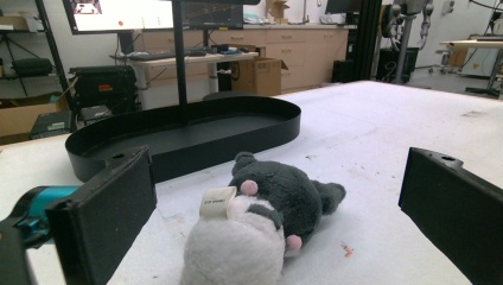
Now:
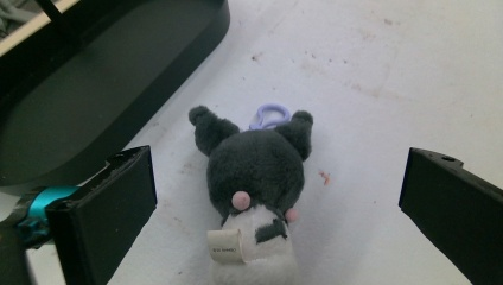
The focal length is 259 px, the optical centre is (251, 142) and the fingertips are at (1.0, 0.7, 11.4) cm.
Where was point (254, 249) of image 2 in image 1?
[241, 213]
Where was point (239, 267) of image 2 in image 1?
[219, 221]
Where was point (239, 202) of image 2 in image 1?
[246, 185]
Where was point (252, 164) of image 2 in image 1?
[271, 171]
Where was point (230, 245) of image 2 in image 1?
[222, 196]
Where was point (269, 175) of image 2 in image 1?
[283, 183]
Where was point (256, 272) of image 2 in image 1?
[234, 229]
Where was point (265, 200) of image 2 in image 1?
[271, 201]
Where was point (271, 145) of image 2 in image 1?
[293, 168]
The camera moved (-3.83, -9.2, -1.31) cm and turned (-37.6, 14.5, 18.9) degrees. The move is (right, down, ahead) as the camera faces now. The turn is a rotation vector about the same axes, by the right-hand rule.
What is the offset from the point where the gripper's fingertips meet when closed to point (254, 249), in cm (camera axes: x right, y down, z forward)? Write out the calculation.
Match in image 1: (241, 213)
Lens distortion: small
With the camera's turn undone = (241, 213) rotated by (37.6, -14.5, -18.9) degrees = (166, 49)
Shift in y = 49 - 249 = -200 px
Pixels from centre = 49 - 142 = -93 px
Depth = (focal length * move down - pixels from centre * move ahead) / shift = (259 * (-9.2) - (-93) * (-1.31)) / (-200) = (-2382.8 - 121.83) / (-200) = -2504.63 / (-200) = 12.5 cm
Right of the camera = (x - centre x) * depth / focal length = (254 - 251) * 12.5 / 259 = 0.1 cm
Down from the camera = (y - centre y) * depth / focal length = (249 - 142) * 12.5 / 259 = 5.2 cm
Offset = (right, down, depth) - fingertips = (0.1, 5.2, 12.5) - (1.0, 0.7, 11.4) = (-0.9, 4.5, 1.1) cm
Is that point where the fingertips would close? no
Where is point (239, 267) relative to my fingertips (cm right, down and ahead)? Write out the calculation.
Match in image 1: (219, 221)
Lens distortion: small
With the camera's turn undone = (219, 221) rotated by (37.6, -14.5, -18.9) degrees = (147, 65)
Shift in y = 65 - 267 = -202 px
Pixels from centre = 65 - 142 = -77 px
Depth = (focal length * move down - pixels from centre * move ahead) / shift = (259 * (-9.2) - (-77) * (-1.31)) / (-202) = (-2382.8 - 100.87) / (-202) = -2483.67 / (-202) = 12.3 cm
Right of the camera = (x - centre x) * depth / focal length = (239 - 251) * 12.3 / 259 = -0.6 cm
Down from the camera = (y - centre y) * depth / focal length = (267 - 142) * 12.3 / 259 = 5.9 cm
Offset = (right, down, depth) - fingertips = (-0.6, 5.9, 12.3) - (1.0, 0.7, 11.4) = (-1.6, 5.2, 0.9) cm
Is that point where the fingertips would close? no
